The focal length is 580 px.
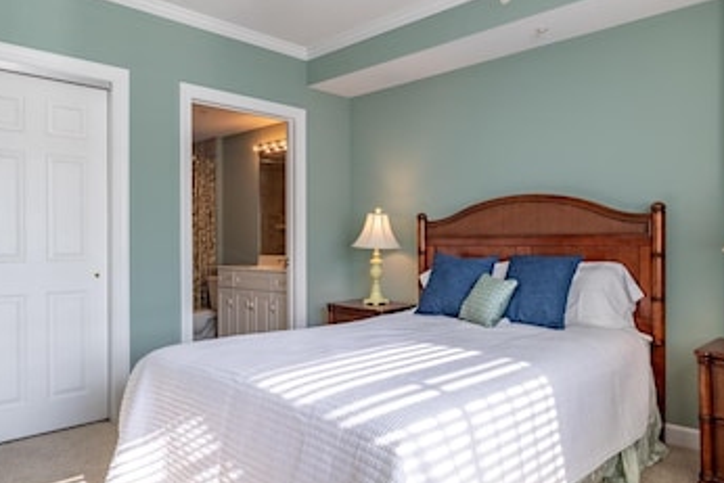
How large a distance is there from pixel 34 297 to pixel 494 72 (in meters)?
3.17

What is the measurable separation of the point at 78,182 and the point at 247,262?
2.85m

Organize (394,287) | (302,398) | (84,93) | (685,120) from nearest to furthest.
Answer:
(302,398) < (685,120) < (84,93) < (394,287)

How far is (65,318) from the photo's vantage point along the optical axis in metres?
3.52

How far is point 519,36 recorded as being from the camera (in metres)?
3.46

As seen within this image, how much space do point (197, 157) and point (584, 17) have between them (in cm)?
487

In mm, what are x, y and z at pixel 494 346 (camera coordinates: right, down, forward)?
(577, 450, 2478)

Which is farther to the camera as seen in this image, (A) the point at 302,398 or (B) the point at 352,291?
(B) the point at 352,291

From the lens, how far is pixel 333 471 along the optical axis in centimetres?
157

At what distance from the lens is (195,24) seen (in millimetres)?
3905

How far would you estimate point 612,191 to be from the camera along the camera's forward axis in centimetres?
332

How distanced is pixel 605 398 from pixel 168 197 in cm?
283

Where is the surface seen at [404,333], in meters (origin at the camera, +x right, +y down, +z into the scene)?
(0.22, 0.45, 2.85)

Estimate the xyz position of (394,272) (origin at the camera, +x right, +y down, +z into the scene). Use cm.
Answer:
(27, 25, 455)

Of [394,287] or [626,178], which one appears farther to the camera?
[394,287]

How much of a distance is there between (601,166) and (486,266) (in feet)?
2.94

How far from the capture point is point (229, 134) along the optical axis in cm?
655

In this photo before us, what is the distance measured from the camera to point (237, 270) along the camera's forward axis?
533 centimetres

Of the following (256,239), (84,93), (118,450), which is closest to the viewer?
(118,450)

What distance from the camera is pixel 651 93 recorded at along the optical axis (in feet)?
10.3

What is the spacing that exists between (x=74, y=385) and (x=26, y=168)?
130cm

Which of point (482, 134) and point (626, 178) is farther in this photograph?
point (482, 134)

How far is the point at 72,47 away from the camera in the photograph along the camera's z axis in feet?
11.2
